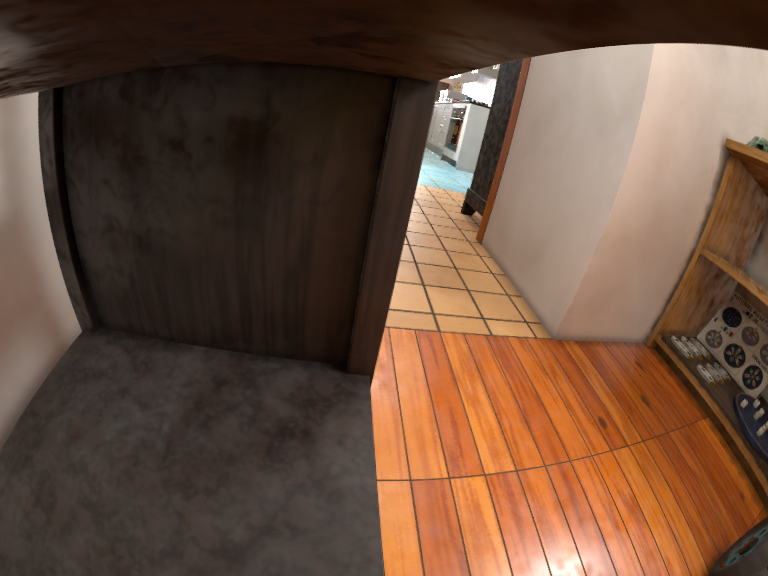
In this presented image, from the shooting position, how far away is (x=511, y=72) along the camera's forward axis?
4.431 feet

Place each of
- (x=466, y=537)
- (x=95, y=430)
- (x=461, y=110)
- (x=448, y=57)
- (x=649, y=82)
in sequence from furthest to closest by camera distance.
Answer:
(x=461, y=110), (x=649, y=82), (x=466, y=537), (x=95, y=430), (x=448, y=57)

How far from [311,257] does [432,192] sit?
2143 mm

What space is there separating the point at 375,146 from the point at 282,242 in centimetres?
13.3

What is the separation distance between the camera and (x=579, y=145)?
0.818 m

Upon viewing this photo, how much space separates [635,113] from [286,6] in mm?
917

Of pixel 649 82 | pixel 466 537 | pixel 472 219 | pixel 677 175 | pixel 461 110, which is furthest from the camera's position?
pixel 461 110

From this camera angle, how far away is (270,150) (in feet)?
0.882

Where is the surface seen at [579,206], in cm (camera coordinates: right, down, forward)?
(58.7, -24.5, 83.0)

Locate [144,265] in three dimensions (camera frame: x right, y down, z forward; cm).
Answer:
(-28.6, -2.7, 31.4)

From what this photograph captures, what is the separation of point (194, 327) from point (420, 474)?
1.389ft

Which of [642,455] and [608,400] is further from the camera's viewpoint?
[608,400]

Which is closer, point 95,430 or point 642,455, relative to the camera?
point 95,430

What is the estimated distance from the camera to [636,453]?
54.2 cm

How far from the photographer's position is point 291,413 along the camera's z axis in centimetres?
33.2

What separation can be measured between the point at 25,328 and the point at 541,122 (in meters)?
1.637

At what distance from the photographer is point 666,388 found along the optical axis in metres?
0.765

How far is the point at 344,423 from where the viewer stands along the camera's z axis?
1.101 feet

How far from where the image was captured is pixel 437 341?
2.679 ft

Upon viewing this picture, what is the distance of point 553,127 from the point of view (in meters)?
0.949

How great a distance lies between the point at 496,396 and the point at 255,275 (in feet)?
1.912

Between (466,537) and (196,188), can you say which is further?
(466,537)

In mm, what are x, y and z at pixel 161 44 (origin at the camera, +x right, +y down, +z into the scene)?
(-128, -140, 117)
